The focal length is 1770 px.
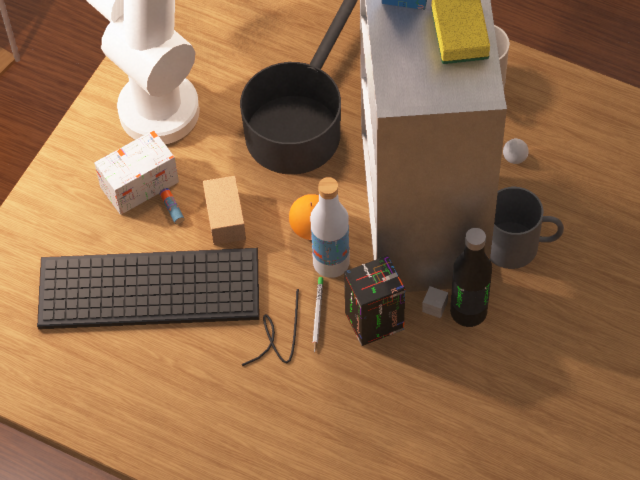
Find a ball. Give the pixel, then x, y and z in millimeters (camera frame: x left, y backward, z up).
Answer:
[515,151], at (-328, -2974, 148)

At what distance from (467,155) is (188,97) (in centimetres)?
67.7

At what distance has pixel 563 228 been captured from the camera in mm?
2861

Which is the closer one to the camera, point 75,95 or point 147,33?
point 147,33

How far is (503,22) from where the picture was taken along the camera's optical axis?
4158 millimetres

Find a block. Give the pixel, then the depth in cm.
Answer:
(435, 302), 283.6 cm

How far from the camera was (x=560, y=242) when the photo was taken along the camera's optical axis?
2.925 metres

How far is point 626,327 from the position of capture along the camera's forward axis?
2.839 m

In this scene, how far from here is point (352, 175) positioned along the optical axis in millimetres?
3004

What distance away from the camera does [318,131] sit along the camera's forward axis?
9.999 ft

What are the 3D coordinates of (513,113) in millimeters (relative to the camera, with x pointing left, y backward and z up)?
(-334, -3062, 219)

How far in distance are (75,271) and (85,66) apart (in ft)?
4.305

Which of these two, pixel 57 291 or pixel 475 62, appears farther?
pixel 57 291

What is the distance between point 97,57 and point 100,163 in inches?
49.01

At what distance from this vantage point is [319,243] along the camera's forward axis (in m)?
2.818

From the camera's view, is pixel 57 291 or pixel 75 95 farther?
pixel 75 95

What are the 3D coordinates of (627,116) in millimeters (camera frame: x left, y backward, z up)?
(-530, -3052, 213)

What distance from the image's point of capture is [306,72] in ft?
9.929

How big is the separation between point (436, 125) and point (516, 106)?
61.6 cm
